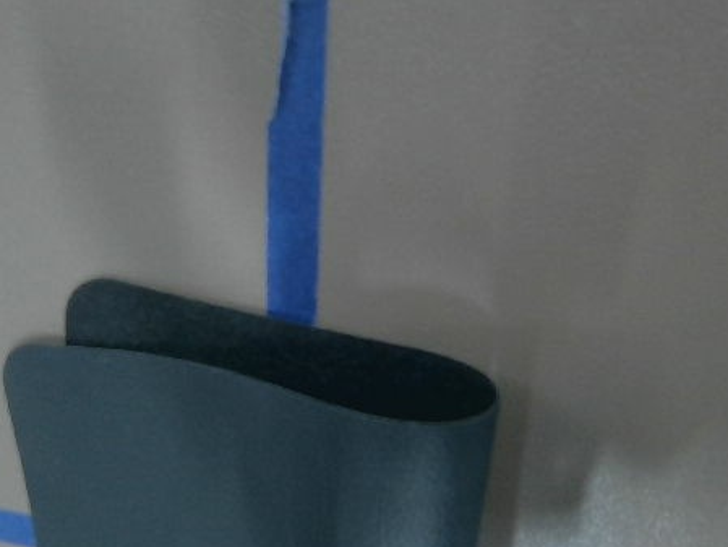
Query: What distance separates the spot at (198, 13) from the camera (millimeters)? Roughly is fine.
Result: ~132 mm
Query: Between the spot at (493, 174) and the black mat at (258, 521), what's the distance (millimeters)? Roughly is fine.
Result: ~88 mm
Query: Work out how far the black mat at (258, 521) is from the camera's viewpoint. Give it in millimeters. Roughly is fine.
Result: ~159 mm
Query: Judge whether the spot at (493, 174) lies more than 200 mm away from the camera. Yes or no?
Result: no
